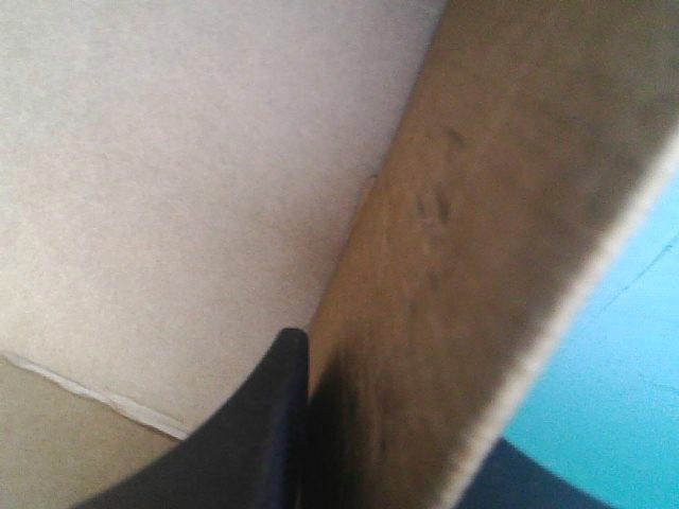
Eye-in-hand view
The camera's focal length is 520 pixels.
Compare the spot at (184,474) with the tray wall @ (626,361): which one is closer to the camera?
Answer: spot at (184,474)
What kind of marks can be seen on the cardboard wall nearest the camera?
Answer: It has a few small dark smudges or scuffs.
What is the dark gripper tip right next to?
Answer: A cardboard wall
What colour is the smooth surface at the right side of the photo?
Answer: It is a bright turquoise blue.
